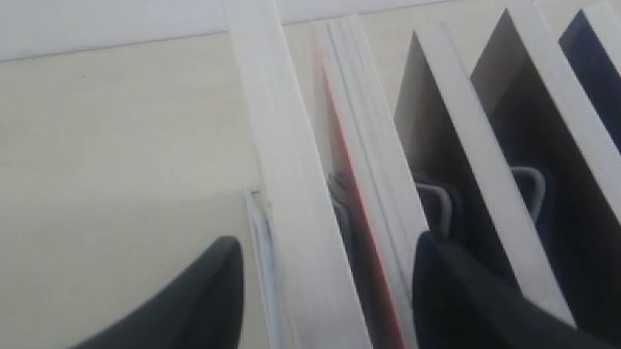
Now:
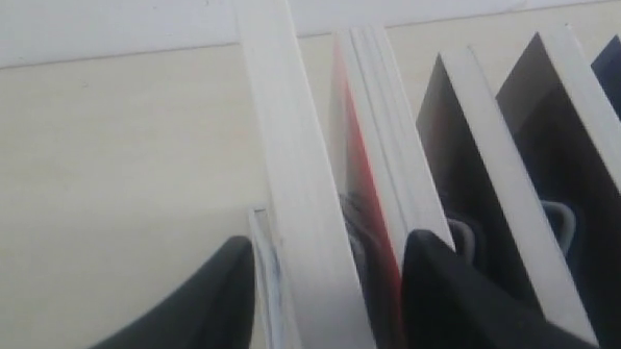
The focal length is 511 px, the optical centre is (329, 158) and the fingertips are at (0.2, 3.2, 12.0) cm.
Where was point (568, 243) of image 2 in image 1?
[538, 207]
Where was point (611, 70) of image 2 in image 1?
[577, 44]
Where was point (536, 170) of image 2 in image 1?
[509, 144]
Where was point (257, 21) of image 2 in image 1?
[242, 7]
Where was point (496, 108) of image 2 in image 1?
[470, 87]
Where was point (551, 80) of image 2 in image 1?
[522, 56]
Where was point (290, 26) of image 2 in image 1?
[275, 14]
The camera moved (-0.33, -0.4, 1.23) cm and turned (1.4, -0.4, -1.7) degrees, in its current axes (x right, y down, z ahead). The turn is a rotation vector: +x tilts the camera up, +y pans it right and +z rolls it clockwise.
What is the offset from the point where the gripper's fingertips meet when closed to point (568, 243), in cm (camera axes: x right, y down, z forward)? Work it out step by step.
Same point in image 1: (538, 207)
Lens distortion: small
With the camera's turn undone = (538, 207) rotated by (-1.4, 0.4, 1.7) degrees = (541, 226)
Disparity in x = 541 − 568 = -27 px
Pixels from centre = 541 − 329 = 212 px
Depth = (focal length × move right − pixels from centre × move ahead) / disparity = (511 × (-0.33) − 212 × 1.23) / (-27) = (-168.63 − 260.76) / (-27) = -429.39 / (-27) = 15.9 cm
Right of the camera = (x − centre x) × depth / focal length = (568 − 329) × 15.9 / 511 = 7.4 cm
Down from the camera = (y − centre y) × depth / focal length = (243 − 158) × 15.9 / 511 = 2.6 cm
From the fingertips = (right, down, depth) − fingertips = (7.4, 2.6, 15.9) − (0.2, 3.2, 12.0) = (7.2, -0.6, 3.9) cm
Would the fingertips close on that exact spot? no
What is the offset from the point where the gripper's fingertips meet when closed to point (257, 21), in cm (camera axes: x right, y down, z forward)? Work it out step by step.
Same point in image 1: (242, 7)
Lens distortion: small
With the camera's turn undone = (242, 7) rotated by (-1.4, 0.4, 1.7) degrees = (251, 18)
Disparity in x = 251 − 257 = -6 px, too small to triangulate
Depth ≈ 16.7 cm
Right of the camera = (x − centre x) × depth / focal length = (257 − 329) × 16.7 / 511 = -2.4 cm
Down from the camera = (y − centre y) × depth / focal length = (21 − 158) × 16.7 / 511 = -4.5 cm
From the fingertips = (right, down, depth) − fingertips = (-2.4, -4.5, 16.7) − (0.2, 3.2, 12.0) = (-2.6, -7.7, 4.7) cm
Would the fingertips close on that exact spot? no
